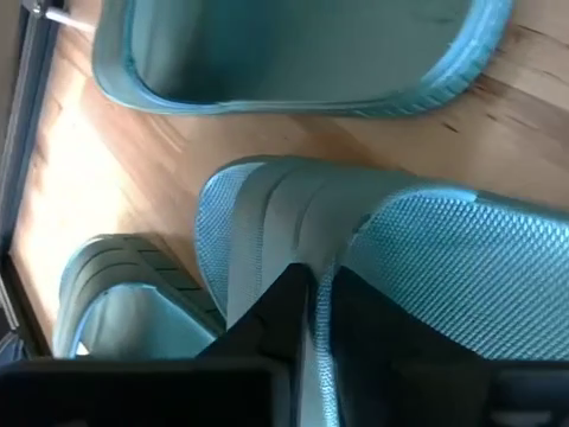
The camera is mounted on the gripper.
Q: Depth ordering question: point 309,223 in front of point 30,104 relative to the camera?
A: Yes.
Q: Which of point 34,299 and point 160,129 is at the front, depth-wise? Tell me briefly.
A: Of point 34,299 and point 160,129, nearest the camera position is point 160,129.
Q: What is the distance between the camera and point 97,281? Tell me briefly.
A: Point 97,281 has a depth from the camera of 9.6in.
